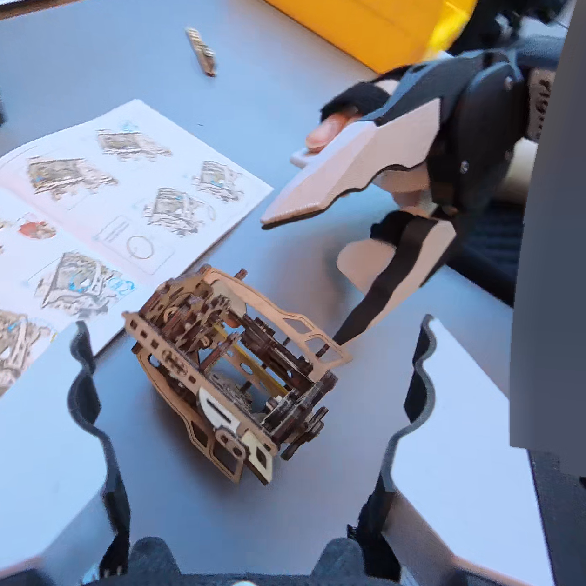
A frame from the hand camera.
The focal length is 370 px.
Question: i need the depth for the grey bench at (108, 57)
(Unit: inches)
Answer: Its depth is about 14.2 inches.

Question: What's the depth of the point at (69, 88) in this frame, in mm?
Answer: I'd estimate 317 millimetres.

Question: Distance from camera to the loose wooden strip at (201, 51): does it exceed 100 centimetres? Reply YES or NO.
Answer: NO

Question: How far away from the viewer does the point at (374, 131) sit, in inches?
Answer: 7.2 inches from the camera.

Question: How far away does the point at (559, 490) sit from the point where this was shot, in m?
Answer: 0.070 metres or so.

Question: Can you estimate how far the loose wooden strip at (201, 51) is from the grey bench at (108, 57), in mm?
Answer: Best guess: 95 millimetres.

